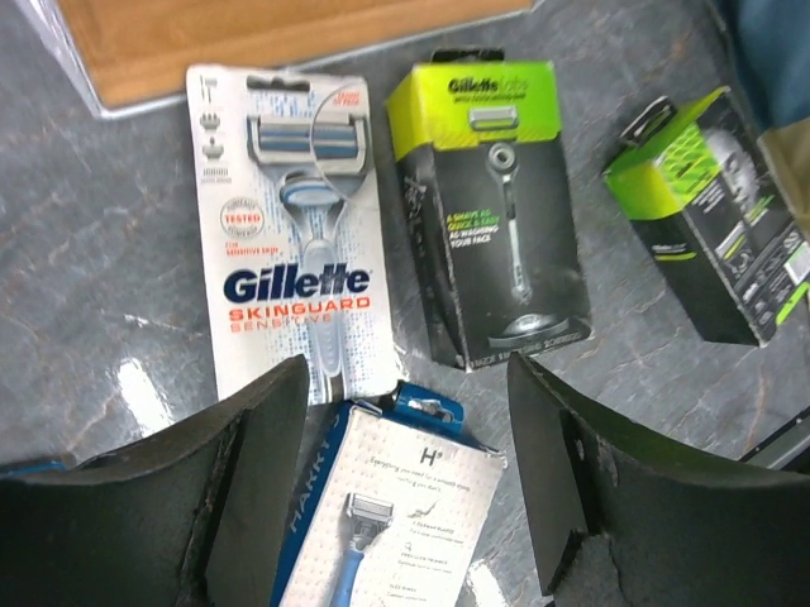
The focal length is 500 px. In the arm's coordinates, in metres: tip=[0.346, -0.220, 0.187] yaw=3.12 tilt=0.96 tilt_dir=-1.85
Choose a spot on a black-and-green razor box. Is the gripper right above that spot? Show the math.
Black-and-green razor box: at (696, 189)
Going straight down, the gripper lands at: (320, 344)
Error right in the picture ≈ 0.267 m
Error up in the picture ≈ 0.110 m
Picture right, in the arm's axes = (cos(yaw), sin(yaw)) = (cos(3.12), sin(3.12)) = (-1.000, 0.022)
Picture up, in the arm's axes = (-sin(yaw), cos(yaw)) = (-0.022, -1.000)
Move = error right × picture right + error up × picture up = 0.267 × (-1.000, 0.022) + 0.110 × (-0.022, -1.000) = (-0.269, -0.104) m
Goal = tip + move = (0.346, -0.220) + (-0.269, -0.104) = (0.077, -0.324) m
Distance to move = √((-0.269)² + (-0.104)²) = 0.288 m
Lined up (within 0.02 m)? 0.288 ≥ 0.02, so no
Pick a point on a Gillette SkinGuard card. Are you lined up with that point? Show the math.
Gillette SkinGuard card: at (294, 259)
Going straight down, the gripper lands at: (320, 344)
Error right in the picture ≈ -0.016 m
Error up in the picture ≈ 0.050 m
Picture right, in the arm's axes = (cos(yaw), sin(yaw)) = (cos(3.12), sin(3.12)) = (-1.000, 0.022)
Picture up, in the arm's axes = (-sin(yaw), cos(yaw)) = (-0.022, -1.000)
Move = error right × picture right + error up × picture up = -0.016 × (-1.000, 0.022) + 0.050 × (-0.022, -1.000) = (0.015, -0.050) m
Goal = tip + move = (0.346, -0.220) + (0.015, -0.050) = (0.361, -0.270) m
Distance to move = √(0.015² + (-0.050)²) = 0.052 m
Lined up (within 0.02 m)? 0.052 ≥ 0.02, so no
